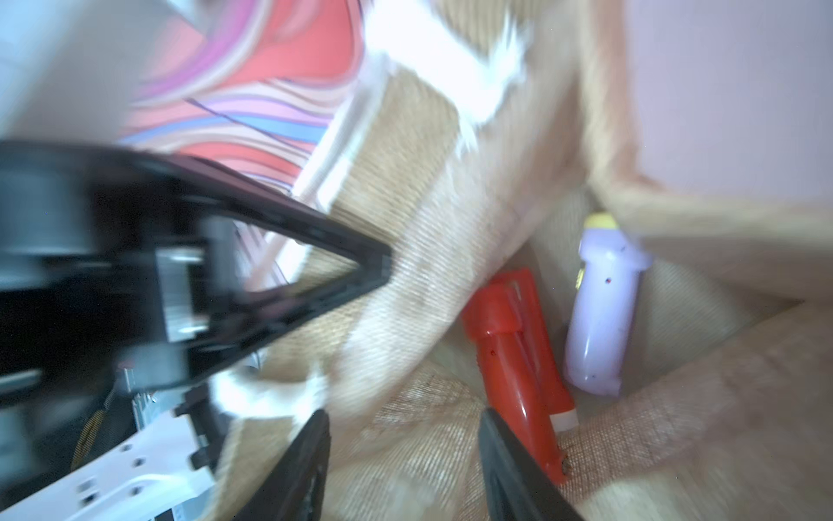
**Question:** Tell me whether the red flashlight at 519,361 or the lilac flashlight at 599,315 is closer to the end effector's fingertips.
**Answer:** The red flashlight

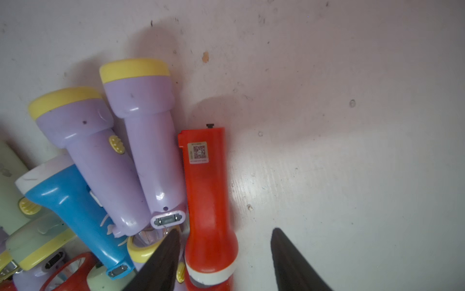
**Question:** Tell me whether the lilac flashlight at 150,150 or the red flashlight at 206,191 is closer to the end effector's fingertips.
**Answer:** The red flashlight

